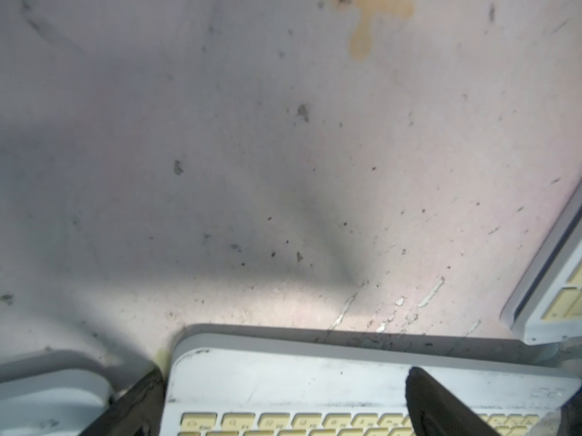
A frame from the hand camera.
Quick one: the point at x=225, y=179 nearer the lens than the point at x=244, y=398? yes
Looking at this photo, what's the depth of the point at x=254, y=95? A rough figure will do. That's 7 cm.
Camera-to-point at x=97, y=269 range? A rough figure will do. I'd estimate 7 cm.
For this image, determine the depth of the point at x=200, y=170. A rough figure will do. Its depth is about 7 cm.
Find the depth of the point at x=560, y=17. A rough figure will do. About 8 cm from the camera.
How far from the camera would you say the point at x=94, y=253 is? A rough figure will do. The depth is 7 cm.
